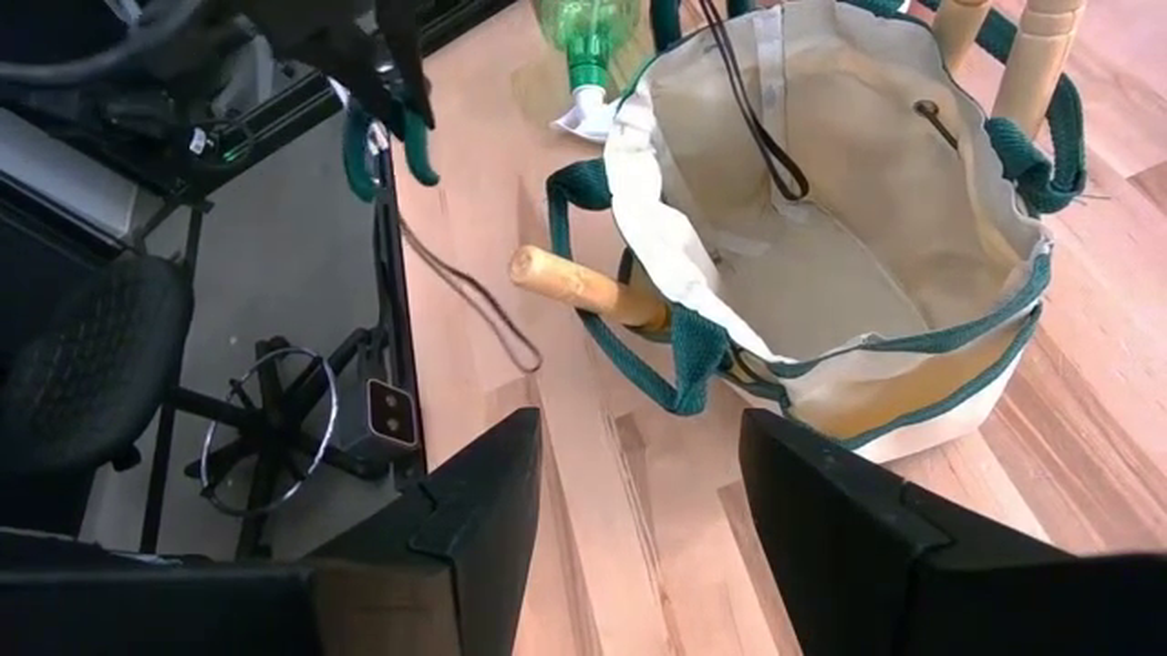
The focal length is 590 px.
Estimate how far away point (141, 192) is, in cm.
280.3
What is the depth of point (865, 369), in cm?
21.1
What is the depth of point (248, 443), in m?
1.602
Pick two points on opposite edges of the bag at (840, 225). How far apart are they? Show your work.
Real size: about 18.5 cm
Edges: (605, 147), (1041, 292)
Apparent size = sqrt((1041 - 605)^2 + (292 - 147)^2) = 459 px
